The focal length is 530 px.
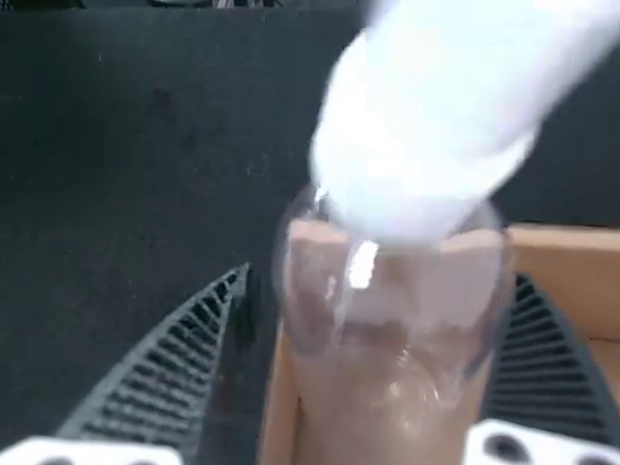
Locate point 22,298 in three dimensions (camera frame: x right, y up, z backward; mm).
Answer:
(-96, -22, -180)

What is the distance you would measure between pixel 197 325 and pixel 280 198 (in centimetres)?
9.2

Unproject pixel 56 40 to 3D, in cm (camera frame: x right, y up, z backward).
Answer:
(-11.8, 9.0, -24.6)

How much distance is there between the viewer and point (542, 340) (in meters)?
0.102

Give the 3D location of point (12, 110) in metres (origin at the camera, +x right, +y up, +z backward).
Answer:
(-0.126, 0.052, -0.225)

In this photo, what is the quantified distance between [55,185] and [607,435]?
7.58 inches

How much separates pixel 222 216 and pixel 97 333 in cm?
5.5

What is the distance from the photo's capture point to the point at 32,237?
0.192 metres

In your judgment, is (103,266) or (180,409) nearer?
(180,409)

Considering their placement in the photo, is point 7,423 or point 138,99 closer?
point 7,423

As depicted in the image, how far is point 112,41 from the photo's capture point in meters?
0.242

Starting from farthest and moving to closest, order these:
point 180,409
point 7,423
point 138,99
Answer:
1. point 138,99
2. point 7,423
3. point 180,409

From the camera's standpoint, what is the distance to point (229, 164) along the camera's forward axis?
0.661 feet

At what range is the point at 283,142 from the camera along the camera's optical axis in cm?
20.6

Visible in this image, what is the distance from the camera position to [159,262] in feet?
0.599

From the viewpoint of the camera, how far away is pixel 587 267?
138mm

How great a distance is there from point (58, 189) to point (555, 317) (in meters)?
0.176

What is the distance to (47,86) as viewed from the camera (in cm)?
23.1

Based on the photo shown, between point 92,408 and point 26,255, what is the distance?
119 millimetres

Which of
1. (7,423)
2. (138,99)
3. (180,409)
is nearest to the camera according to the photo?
(180,409)

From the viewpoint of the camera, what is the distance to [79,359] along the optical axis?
16.9 cm

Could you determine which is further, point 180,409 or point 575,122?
point 575,122
